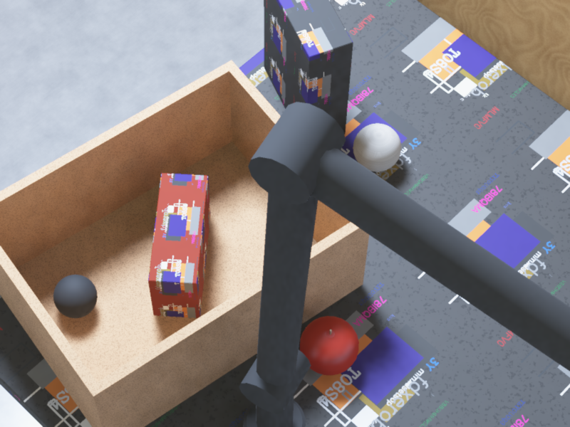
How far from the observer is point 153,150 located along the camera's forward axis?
183.4cm

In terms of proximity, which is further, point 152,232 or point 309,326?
point 152,232

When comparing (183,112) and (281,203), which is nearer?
(281,203)

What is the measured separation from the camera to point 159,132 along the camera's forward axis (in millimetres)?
1810

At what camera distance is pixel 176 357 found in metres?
1.63

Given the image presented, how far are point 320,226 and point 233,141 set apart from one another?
0.682 ft

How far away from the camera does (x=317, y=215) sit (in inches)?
71.14

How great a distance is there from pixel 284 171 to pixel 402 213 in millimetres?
105

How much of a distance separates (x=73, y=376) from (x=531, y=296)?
675 millimetres

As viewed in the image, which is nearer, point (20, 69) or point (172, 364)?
point (172, 364)

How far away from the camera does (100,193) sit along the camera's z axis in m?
1.83

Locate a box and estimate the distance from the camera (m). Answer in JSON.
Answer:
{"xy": [179, 245], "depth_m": 1.747}

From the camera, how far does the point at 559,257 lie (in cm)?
186.1

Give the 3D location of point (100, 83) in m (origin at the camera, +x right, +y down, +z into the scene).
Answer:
(-0.407, -0.286, 3.029)

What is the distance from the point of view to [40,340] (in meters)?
1.72

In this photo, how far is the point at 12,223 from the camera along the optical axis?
175.3 centimetres

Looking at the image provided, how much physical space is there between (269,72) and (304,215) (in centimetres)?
80.7

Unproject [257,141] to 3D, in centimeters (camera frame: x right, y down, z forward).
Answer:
(-3.7, -9.7, 185.4)
